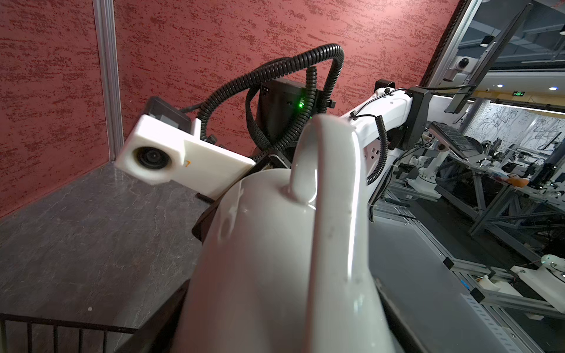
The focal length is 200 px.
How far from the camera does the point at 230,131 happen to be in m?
0.736

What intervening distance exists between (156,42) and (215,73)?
18.8 centimetres

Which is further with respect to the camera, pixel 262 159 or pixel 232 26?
pixel 232 26

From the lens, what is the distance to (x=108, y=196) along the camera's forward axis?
0.557 metres

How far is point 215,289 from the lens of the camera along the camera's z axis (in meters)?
0.059

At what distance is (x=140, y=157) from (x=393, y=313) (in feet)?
0.487

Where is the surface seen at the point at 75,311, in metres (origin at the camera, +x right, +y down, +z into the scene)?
(-0.340, 0.211, 0.327)

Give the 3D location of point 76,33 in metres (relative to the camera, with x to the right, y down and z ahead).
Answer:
(-0.539, -0.350, 0.522)

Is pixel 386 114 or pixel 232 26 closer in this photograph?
pixel 386 114

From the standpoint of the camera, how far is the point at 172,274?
1.383 ft

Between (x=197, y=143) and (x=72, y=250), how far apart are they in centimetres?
48.8

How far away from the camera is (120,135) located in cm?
71.8

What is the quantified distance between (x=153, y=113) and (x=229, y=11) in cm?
62.6

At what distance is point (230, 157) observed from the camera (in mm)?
150

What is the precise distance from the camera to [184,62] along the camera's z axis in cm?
63.9

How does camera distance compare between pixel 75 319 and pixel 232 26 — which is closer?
pixel 75 319

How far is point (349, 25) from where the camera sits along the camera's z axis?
0.606 metres

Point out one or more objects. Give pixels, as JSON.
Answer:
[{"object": "mug", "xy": [275, 259]}]
